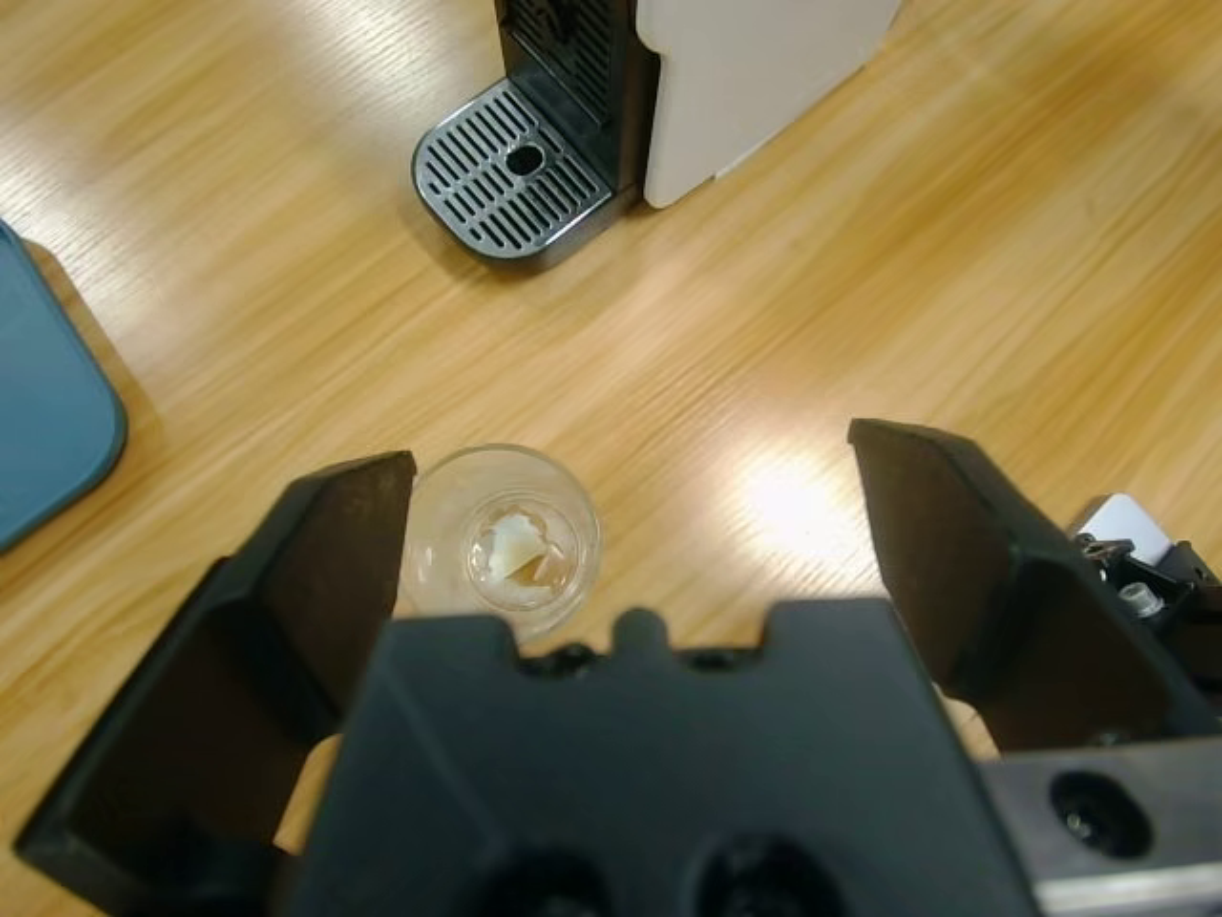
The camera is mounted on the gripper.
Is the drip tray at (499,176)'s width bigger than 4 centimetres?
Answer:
Yes
